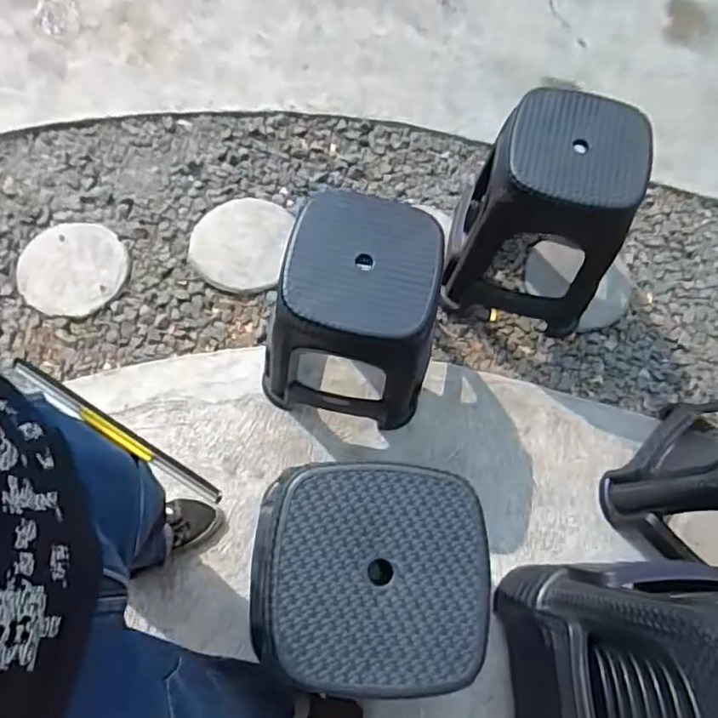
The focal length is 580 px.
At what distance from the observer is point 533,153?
1.12m

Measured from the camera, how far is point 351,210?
1055mm

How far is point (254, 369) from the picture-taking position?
56.56 inches

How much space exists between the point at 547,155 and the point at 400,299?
424 mm

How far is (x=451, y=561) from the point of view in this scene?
2.403 feet

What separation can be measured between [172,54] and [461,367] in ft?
4.26

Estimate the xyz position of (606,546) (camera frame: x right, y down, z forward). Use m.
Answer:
(0.575, 0.436, 1.354)

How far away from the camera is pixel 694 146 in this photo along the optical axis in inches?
67.00

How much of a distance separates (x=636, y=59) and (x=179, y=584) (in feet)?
6.32

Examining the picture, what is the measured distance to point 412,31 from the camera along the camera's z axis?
1.77 meters

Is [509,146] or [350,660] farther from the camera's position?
[509,146]

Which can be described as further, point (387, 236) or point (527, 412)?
point (527, 412)

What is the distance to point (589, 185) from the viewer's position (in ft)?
3.59

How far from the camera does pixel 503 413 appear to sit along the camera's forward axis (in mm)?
1452

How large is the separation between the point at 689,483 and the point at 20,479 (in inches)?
45.89

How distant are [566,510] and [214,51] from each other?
1.71 m

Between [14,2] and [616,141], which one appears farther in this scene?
[14,2]

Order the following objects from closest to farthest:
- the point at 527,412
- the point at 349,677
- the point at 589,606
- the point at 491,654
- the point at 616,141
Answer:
the point at 349,677 → the point at 589,606 → the point at 616,141 → the point at 491,654 → the point at 527,412

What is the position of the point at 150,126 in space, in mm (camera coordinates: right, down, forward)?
(-613, -683, 1708)

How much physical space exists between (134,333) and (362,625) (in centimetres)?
103.1

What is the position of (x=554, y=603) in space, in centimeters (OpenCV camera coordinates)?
(34.8, 43.6, 103.7)

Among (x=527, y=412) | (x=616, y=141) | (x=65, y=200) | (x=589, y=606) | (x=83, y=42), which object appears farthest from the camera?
(x=83, y=42)

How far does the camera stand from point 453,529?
0.74m
